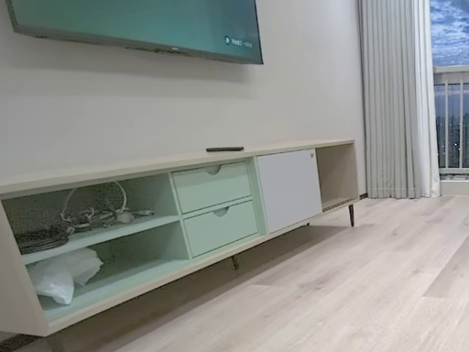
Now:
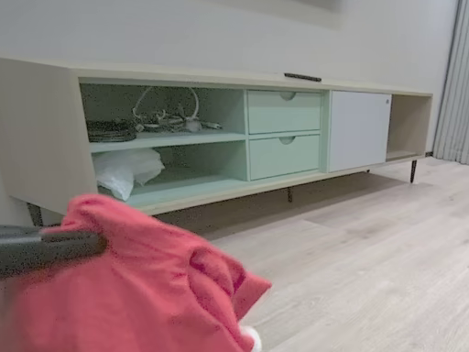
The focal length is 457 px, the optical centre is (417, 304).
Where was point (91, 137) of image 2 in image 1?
[22, 250]
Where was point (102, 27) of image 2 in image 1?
[11, 138]
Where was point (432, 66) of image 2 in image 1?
[349, 114]
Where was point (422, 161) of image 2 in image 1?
[359, 204]
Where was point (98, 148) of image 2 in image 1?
[32, 258]
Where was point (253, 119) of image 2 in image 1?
[183, 199]
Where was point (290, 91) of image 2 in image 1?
[215, 165]
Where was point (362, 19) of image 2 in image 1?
[271, 84]
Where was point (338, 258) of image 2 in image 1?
[296, 314]
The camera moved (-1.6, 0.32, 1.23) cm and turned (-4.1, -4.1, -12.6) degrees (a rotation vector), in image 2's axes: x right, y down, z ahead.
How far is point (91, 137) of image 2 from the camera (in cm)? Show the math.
Same point in image 1: (22, 250)
Lens distortion: too large to triangulate
Estimated depth ≈ 109.5 cm
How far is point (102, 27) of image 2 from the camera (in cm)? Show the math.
Same point in image 1: (11, 138)
Lens distortion: too large to triangulate
Estimated depth ≈ 129.3 cm
